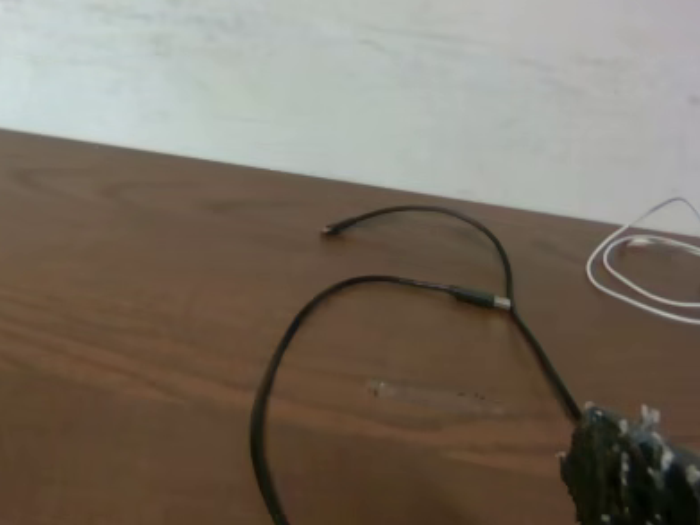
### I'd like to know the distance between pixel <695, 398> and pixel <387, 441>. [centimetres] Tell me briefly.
I'd say 21.6 centimetres.

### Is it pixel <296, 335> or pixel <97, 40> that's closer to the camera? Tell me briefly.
That's pixel <296, 335>.

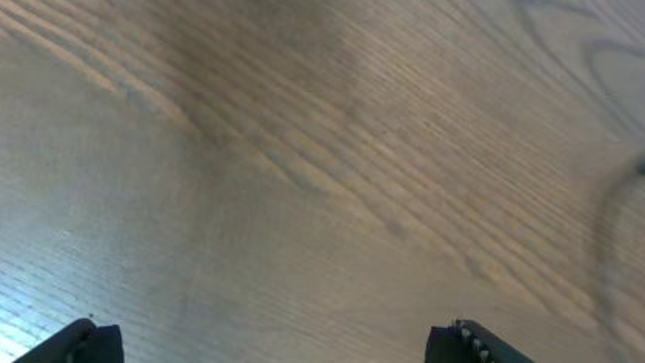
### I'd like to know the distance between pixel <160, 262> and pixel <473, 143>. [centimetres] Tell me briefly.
I'd say 27.7 centimetres.

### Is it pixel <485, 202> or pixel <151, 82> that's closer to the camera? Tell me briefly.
That's pixel <151, 82>.

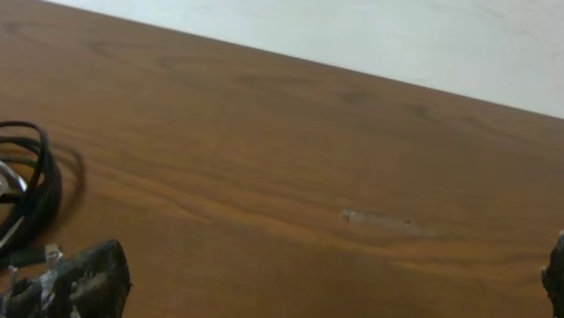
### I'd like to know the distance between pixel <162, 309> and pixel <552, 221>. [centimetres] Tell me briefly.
I'd say 35.1 centimetres.

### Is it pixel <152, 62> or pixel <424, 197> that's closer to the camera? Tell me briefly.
That's pixel <424, 197>.

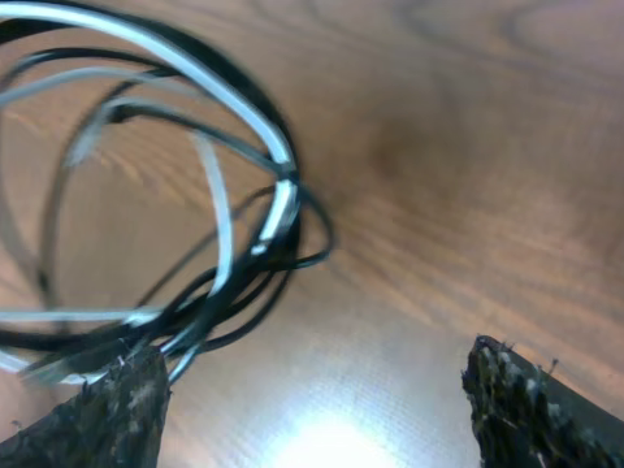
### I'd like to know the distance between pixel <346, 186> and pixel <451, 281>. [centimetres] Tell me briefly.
I'd say 11.7 centimetres.

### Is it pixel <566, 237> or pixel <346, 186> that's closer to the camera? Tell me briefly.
That's pixel <566, 237>.

